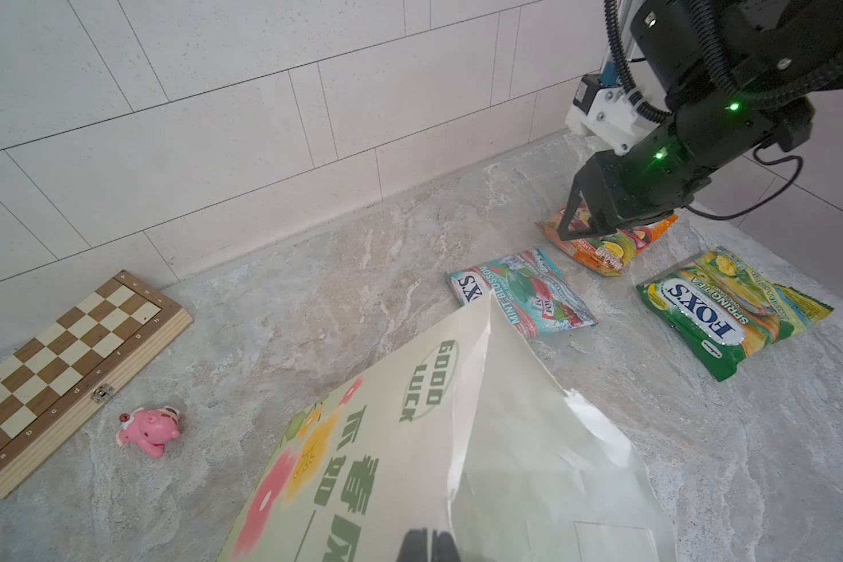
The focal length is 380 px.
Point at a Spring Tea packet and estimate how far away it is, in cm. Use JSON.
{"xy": [732, 312], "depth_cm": 43.4}
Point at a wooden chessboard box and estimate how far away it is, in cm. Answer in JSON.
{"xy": [14, 417], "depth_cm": 39.7}
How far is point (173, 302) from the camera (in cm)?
47.8
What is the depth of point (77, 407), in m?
0.409
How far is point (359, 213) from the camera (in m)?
0.606
